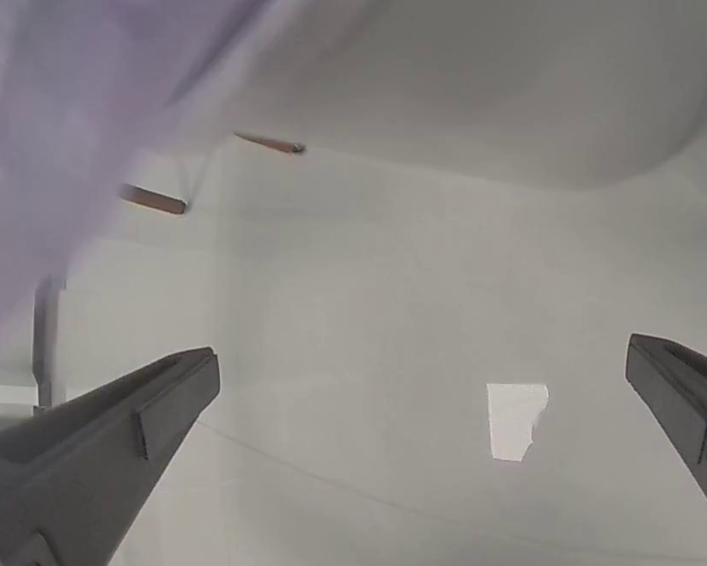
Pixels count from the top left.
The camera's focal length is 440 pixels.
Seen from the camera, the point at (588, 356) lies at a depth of 24.0 cm.
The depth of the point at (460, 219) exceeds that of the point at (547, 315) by 5.6 cm.
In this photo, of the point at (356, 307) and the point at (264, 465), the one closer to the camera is the point at (356, 307).
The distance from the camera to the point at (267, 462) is 52.3 cm.
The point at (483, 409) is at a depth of 29.9 cm.
